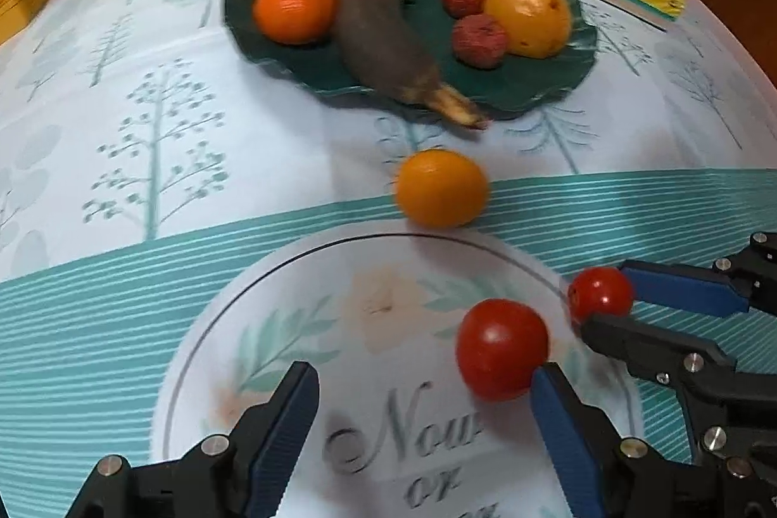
Operator: For someone looking through this camera's viewfinder, is the small tomato at (601, 292) on their right or left?
Robot: right
Operator: Would a line sliding down from the top of the photo reach the large tomato at (500, 341) before the dark banana?
Robot: no
Operator: To swap the small tomato at (601, 292) and the dark banana, which way should someone at the camera slide the small tomato at (601, 292), right or left?
Robot: left
Operator: If a level laser beam moves upward across the image from its bottom, which of the small tomato at (601, 292) or the dark banana does it cross first?
Robot: the small tomato
